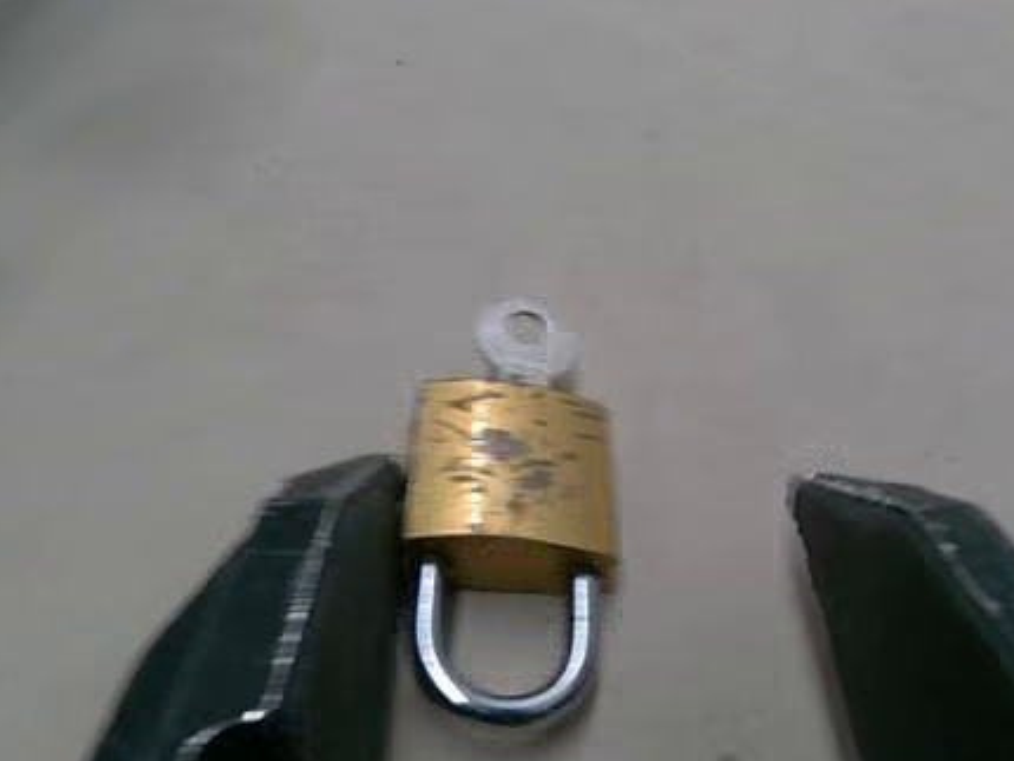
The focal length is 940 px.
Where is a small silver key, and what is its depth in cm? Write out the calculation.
Position in the image: (519, 340)
Edge pixels: (474, 335), (579, 349)
Size in the image = sqrt((579 - 474)^2 + (349 - 335)^2) = 106 px
Real size ≈ 1.5 cm
Depth = focal length * real size / size in the image = 940 * 1.5 / 106 = 13.3 cm
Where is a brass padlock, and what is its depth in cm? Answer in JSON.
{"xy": [510, 472], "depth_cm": 10.4}
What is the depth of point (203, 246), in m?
0.138
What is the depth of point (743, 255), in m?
0.152
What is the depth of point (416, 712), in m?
0.094
